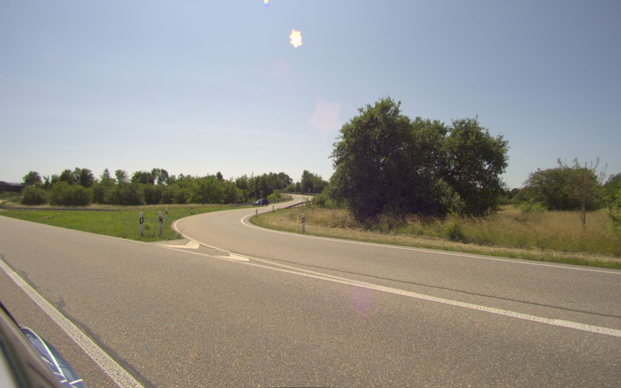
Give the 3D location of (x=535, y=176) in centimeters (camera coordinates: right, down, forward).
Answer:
(2904, -203, 4074)

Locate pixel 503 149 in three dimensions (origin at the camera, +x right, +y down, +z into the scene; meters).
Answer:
(13.20, -2.83, 21.57)

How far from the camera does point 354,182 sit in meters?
22.9

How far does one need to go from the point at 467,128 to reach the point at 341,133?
878 cm

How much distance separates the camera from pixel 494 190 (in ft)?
70.0

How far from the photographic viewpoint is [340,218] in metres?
21.1

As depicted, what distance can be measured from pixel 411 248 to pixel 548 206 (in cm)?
4063

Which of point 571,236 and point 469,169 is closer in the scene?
point 571,236

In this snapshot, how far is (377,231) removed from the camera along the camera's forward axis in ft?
60.3

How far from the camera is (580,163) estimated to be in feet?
46.1

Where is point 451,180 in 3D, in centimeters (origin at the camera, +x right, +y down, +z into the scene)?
(1017, -81, 2251)

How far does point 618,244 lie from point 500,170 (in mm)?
11636

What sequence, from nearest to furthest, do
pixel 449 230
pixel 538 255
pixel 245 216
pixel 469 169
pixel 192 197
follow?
1. pixel 538 255
2. pixel 449 230
3. pixel 469 169
4. pixel 245 216
5. pixel 192 197

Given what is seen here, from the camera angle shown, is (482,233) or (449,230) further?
(449,230)

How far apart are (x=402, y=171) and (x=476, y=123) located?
6142 mm

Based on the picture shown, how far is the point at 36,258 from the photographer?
8305mm

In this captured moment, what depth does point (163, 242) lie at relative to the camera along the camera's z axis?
11829 mm

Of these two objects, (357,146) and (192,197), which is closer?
(357,146)

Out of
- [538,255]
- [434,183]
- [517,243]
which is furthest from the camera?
[434,183]

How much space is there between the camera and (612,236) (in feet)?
38.3

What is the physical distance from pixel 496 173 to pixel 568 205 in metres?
28.4

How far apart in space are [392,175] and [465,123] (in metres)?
6.51

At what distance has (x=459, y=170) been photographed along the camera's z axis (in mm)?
22724
